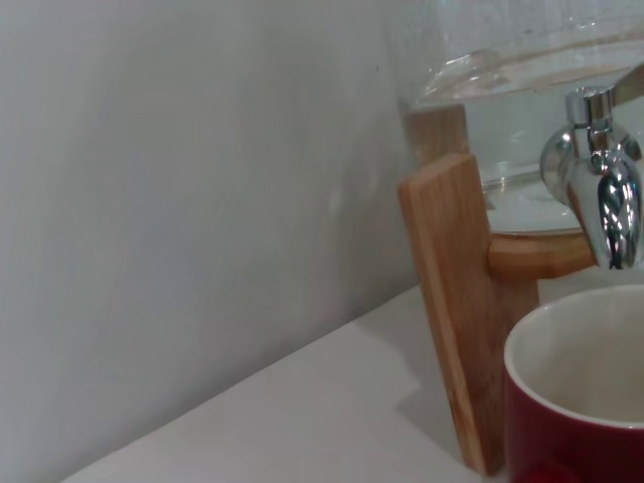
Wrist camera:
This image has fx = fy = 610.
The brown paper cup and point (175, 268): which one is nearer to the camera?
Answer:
not in frame
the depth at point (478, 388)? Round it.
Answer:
26 centimetres
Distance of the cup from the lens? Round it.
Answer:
23 centimetres
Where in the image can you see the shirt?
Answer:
no shirt visible
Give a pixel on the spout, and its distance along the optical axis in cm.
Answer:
(611, 192), 19 centimetres
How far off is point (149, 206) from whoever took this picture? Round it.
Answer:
36 centimetres
